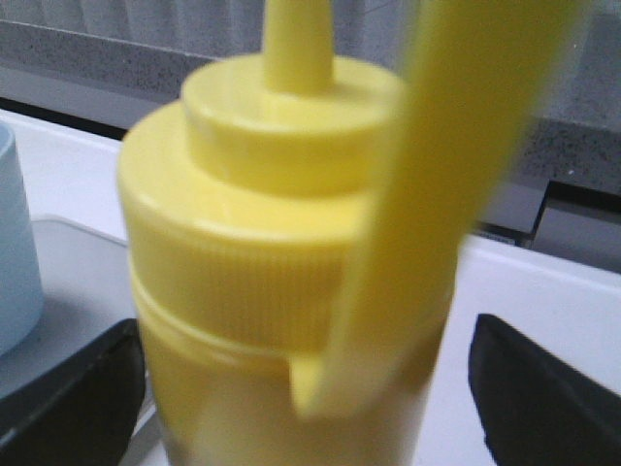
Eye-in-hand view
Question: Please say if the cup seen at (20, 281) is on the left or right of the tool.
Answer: Left.

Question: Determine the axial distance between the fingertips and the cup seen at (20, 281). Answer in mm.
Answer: 74 mm.

